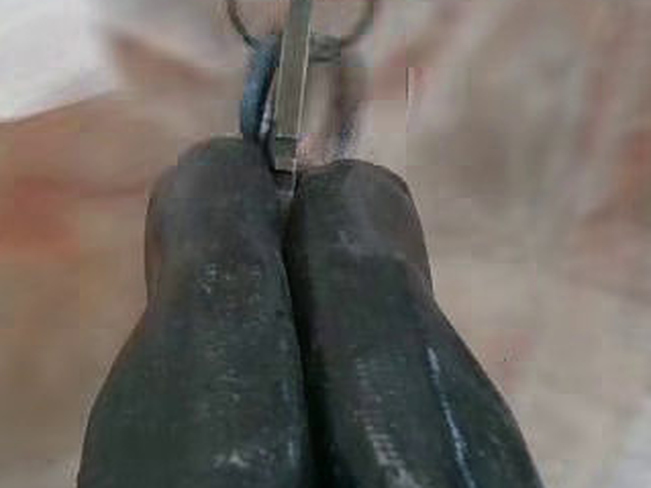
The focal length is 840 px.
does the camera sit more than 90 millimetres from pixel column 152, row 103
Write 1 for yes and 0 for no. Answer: 1
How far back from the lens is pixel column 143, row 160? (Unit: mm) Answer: 193 millimetres.
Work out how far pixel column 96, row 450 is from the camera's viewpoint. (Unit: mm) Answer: 61 millimetres.
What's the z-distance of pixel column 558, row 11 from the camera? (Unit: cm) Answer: 37.2 centimetres.
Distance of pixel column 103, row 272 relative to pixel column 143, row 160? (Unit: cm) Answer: 2.9 centimetres.
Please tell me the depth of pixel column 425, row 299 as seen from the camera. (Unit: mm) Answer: 72 millimetres.
